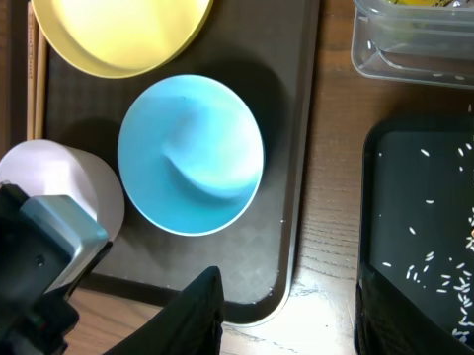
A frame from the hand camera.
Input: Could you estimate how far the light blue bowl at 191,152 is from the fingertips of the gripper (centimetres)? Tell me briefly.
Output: The gap is 21.5 cm.
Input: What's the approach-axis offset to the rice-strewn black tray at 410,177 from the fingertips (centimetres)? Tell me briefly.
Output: 15.4 cm forward.
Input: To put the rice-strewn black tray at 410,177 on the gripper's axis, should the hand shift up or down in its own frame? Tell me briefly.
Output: You'd move down.
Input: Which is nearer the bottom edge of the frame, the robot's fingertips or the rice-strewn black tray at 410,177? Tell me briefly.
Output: The robot's fingertips are nearer the bottom of the frame than the rice-strewn black tray at 410,177.
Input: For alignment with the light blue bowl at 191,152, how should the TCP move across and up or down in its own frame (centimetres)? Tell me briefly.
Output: Go 8.4 cm left and 2.8 cm down.
